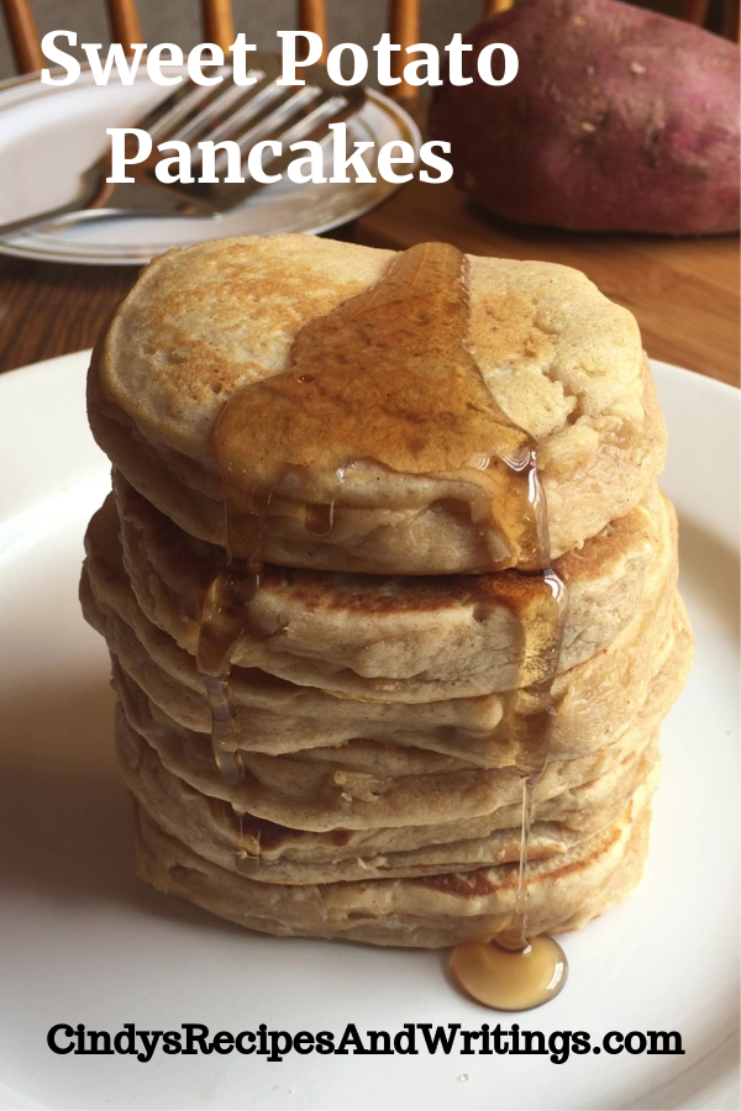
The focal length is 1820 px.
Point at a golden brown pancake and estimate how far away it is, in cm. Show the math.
Location: (376, 507)
Edges: (94, 374), (662, 433)
Apparent size = √((662 - 94)² + (433 - 374)²) = 571 px
Physical size ≈ 9.4 cm
Depth = focal length × physical size / apparent size = 1820 × 9.4 / 571 = 30.0 cm
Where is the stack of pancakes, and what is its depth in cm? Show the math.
Location: (383, 616)
Edges: (279, 236), (472, 937)
Apparent size = √((472 - 279)² + (937 - 236)²) = 727 px
Physical size ≈ 12.2 cm
Depth = focal length × physical size / apparent size = 1820 × 12.2 / 727 = 30.5 cm
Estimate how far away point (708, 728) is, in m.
0.369
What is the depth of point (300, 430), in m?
0.281
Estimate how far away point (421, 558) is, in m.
0.282
